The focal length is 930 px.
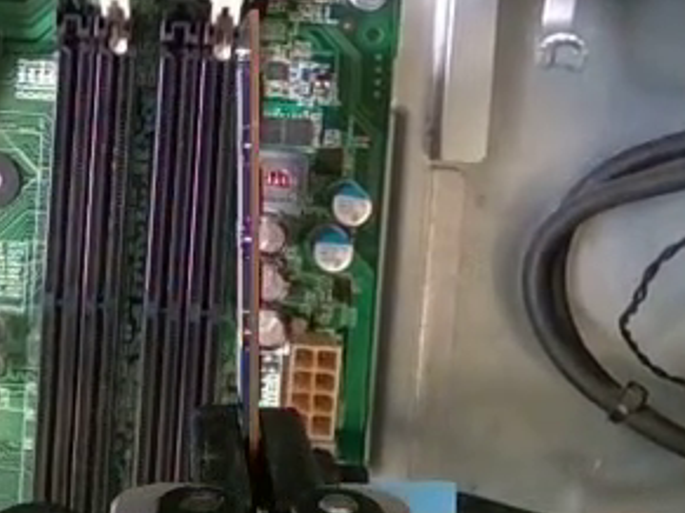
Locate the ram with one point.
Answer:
(248, 212)

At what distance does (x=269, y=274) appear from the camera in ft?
0.616

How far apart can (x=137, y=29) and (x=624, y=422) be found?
128mm

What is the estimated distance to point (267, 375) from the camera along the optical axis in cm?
18.6

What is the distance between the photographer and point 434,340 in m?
0.215

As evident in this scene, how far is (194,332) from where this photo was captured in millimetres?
186

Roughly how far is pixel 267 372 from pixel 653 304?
0.091 m

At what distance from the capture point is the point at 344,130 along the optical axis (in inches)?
7.53

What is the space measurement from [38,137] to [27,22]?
0.024 m

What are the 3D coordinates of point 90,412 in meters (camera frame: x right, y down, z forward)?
(-0.051, 0.032, 0.186)

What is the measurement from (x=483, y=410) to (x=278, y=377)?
56mm

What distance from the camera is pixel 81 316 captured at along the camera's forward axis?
7.20 inches

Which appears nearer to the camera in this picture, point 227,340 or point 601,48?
point 227,340

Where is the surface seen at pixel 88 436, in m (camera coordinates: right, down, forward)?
(-0.051, 0.036, 0.186)

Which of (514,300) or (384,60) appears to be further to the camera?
(514,300)

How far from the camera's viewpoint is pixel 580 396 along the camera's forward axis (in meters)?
0.223

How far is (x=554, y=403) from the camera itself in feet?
0.731
